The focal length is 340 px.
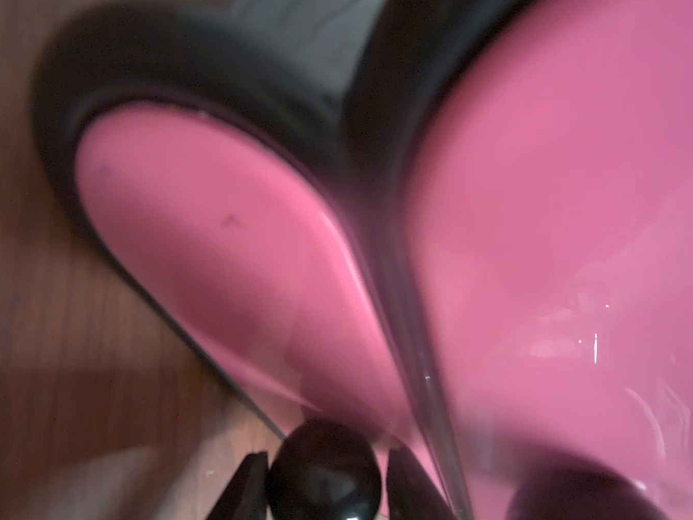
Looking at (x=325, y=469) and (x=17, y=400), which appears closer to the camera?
(x=17, y=400)

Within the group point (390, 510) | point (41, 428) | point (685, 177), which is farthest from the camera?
point (390, 510)

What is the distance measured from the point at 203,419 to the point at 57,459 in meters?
0.036

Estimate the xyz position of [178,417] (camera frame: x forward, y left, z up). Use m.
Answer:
(0.088, 0.044, -0.038)

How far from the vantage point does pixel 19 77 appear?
59 millimetres

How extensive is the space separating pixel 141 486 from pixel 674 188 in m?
0.109

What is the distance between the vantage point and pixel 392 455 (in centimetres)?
9.0

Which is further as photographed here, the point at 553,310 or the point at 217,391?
the point at 217,391

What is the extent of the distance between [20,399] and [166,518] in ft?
0.155

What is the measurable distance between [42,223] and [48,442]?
3.8cm

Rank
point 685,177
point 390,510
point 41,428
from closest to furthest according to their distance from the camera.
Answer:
point 685,177, point 41,428, point 390,510

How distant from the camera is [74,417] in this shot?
66 mm

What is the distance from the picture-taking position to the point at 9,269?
0.188 ft

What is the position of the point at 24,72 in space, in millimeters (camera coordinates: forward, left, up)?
(60, 58, 32)

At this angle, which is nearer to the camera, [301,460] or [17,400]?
[17,400]

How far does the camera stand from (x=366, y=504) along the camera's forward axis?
8.0 cm

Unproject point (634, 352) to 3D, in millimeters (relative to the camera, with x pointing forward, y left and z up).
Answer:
(55, -44, -13)

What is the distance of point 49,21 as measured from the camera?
0.064 meters

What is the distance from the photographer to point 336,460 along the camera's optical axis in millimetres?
81

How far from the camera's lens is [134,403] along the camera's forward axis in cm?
7.7

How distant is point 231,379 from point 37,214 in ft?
0.187

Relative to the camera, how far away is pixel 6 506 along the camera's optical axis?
5.6cm

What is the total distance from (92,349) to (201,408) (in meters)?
0.035
